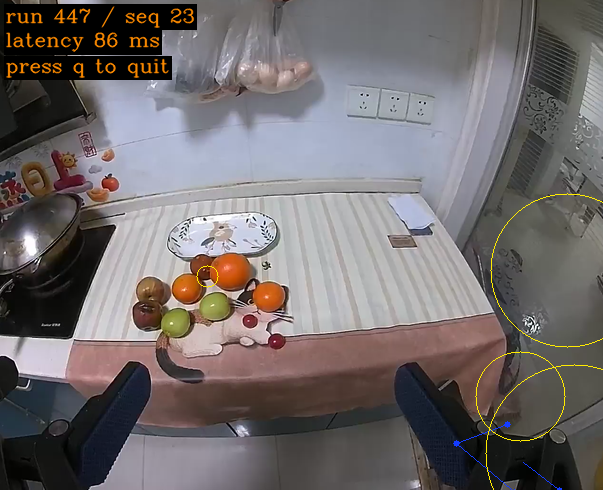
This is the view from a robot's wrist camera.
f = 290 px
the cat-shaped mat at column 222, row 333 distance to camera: 0.535 metres
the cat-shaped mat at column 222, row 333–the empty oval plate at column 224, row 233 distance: 0.291 metres
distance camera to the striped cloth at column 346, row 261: 0.692 metres
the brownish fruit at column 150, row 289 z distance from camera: 0.543 metres
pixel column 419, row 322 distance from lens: 0.574 metres
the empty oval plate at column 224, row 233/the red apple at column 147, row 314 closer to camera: the red apple
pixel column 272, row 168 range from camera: 0.836 metres
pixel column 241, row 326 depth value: 0.551 metres
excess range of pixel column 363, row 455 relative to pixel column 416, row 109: 0.222 metres
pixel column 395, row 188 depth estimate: 0.925 metres
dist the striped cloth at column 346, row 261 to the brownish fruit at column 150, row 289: 0.442 metres
